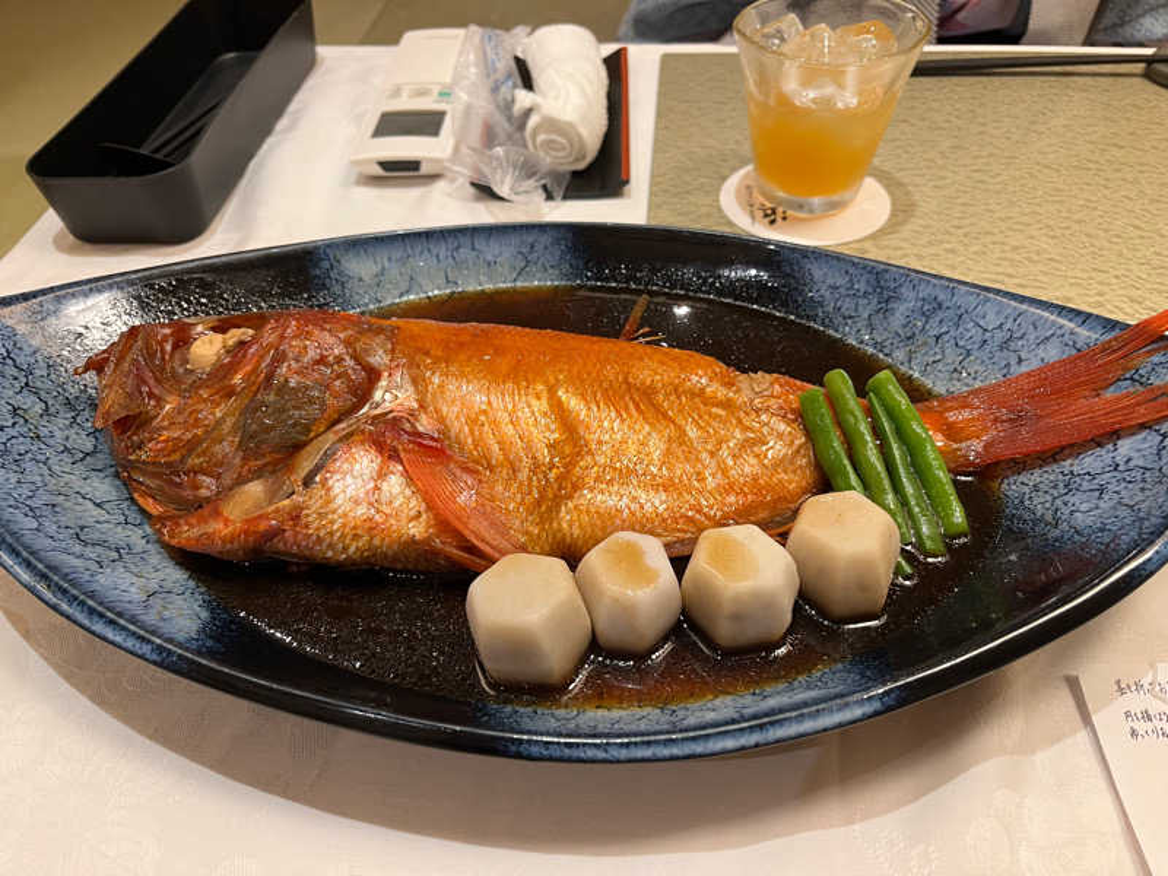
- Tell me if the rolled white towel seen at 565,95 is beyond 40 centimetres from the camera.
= yes
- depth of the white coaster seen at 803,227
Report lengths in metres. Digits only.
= 0.618
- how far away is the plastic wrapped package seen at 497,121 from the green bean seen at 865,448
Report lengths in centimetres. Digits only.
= 32.3
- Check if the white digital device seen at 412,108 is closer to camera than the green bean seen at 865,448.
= no
